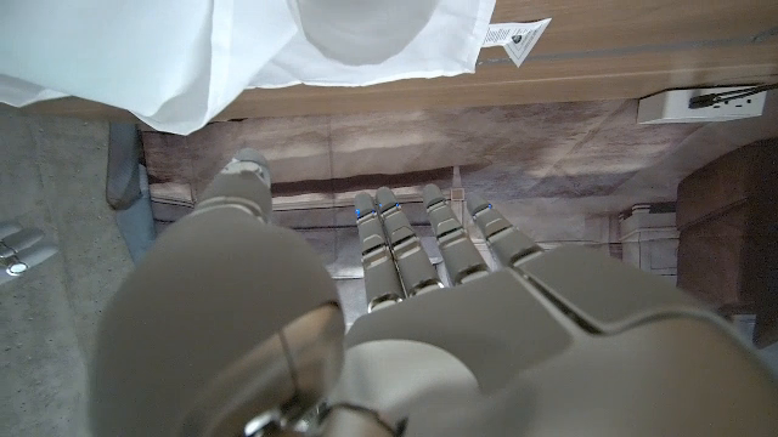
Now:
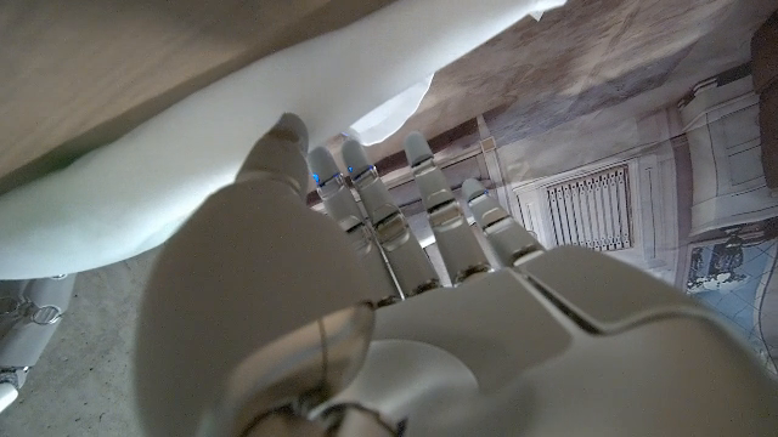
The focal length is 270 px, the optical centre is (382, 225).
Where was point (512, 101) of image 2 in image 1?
[486, 164]
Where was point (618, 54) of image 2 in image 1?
[579, 157]
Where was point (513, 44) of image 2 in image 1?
[499, 118]
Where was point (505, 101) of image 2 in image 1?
[480, 162]
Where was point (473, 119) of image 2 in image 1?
[450, 168]
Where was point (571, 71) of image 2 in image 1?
[540, 157]
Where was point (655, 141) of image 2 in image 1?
[597, 241]
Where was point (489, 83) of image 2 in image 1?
[471, 141]
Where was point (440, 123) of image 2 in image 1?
[420, 161]
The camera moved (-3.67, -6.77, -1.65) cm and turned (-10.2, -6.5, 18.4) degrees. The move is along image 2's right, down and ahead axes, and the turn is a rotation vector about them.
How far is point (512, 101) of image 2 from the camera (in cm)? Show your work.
Same point in image 1: (486, 164)
Lens distortion: small, but non-square pixels can throw off triangulation
Estimated depth ≈ 54.8 cm
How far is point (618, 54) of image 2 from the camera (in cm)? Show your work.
Same point in image 1: (579, 157)
Lens distortion: small, but non-square pixels can throw off triangulation
Estimated depth ≈ 48.9 cm
